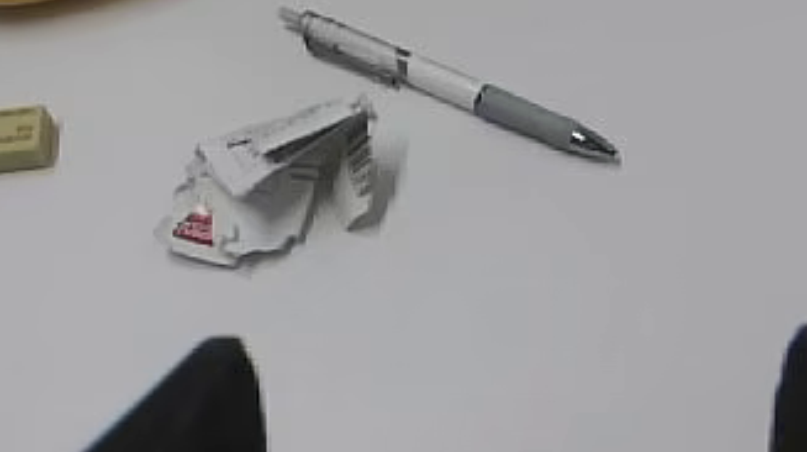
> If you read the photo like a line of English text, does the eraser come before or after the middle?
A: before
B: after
A
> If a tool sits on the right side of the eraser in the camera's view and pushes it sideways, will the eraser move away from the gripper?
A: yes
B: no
A
